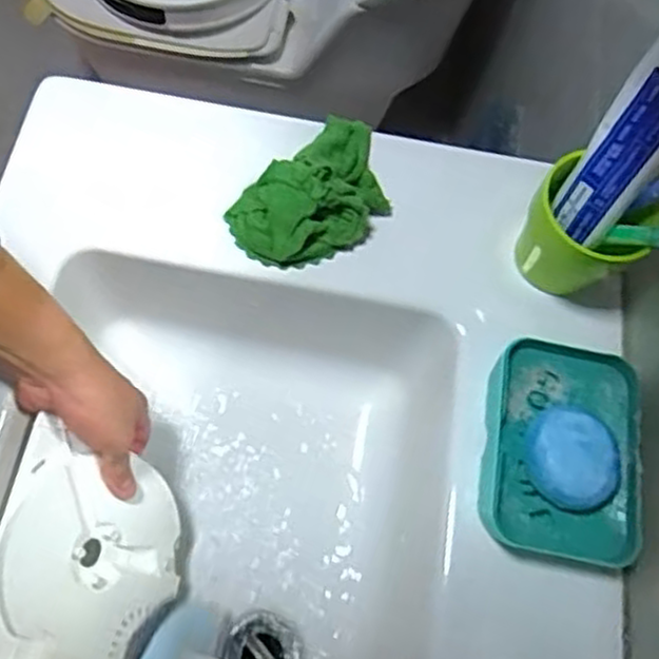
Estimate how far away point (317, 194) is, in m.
0.576
